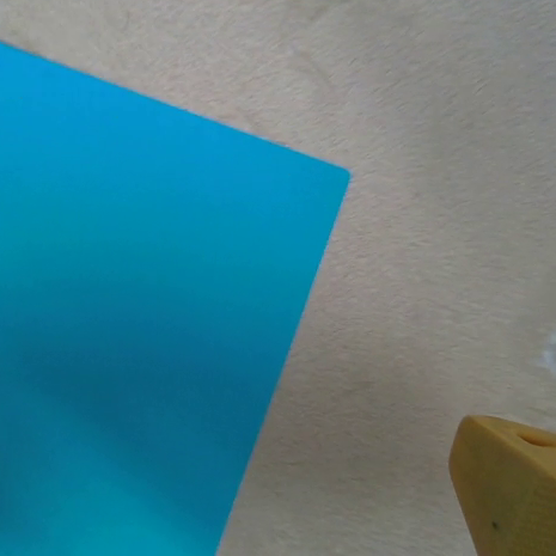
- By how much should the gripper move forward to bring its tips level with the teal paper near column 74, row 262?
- 2 cm
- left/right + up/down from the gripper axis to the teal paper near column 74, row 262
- left by 3 cm and up by 3 cm
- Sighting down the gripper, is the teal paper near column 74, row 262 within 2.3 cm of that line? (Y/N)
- N
